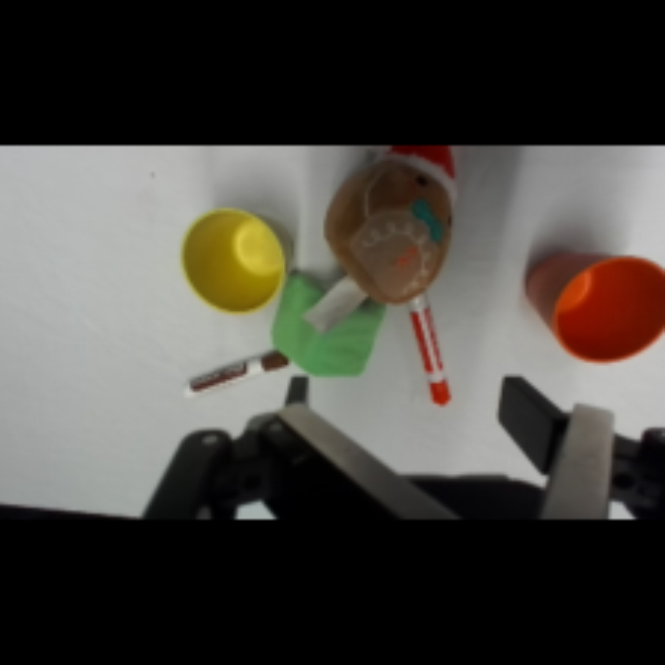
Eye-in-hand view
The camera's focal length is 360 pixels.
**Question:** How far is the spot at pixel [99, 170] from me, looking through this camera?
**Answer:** 32.4 cm

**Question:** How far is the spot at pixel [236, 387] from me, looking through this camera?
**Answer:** 39.2 cm

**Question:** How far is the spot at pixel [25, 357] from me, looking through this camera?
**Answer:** 40.5 cm

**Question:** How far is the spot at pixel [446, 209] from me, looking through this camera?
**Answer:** 26.3 cm

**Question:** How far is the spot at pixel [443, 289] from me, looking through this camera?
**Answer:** 33.2 cm

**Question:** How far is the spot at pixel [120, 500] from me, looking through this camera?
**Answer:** 47.1 cm

